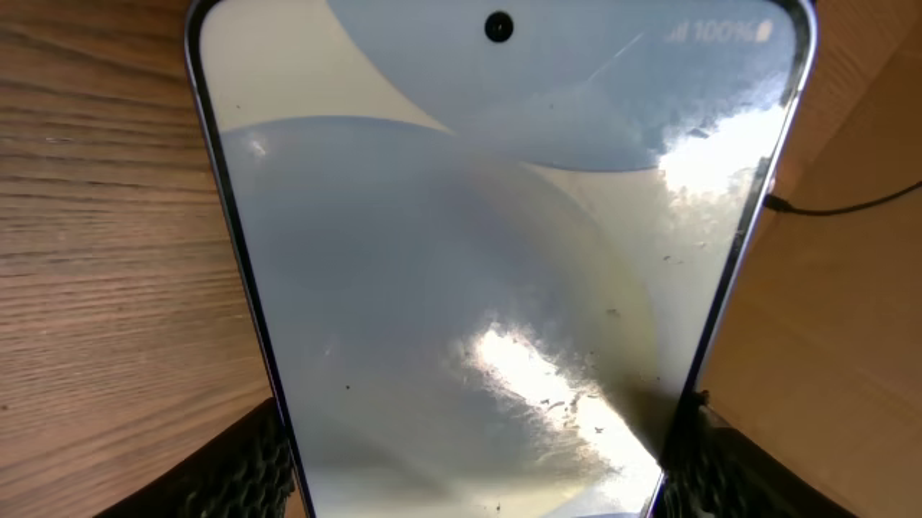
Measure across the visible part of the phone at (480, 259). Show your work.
True size ~ 7.6 cm
Edges: (238, 259), (739, 259)
Apparent size = 739 - 238 = 501 px
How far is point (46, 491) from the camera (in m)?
0.21
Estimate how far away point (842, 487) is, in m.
0.70
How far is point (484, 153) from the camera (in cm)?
6.4
